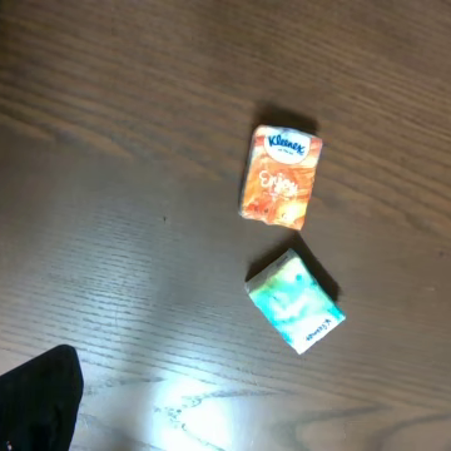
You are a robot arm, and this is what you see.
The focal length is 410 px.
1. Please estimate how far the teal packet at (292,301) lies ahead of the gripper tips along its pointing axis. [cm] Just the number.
20.1
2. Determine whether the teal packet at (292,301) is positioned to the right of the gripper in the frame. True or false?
true
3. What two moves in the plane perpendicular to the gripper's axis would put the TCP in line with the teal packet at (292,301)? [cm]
1.4 to the right / 12.9 down
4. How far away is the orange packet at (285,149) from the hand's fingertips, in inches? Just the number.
9.2
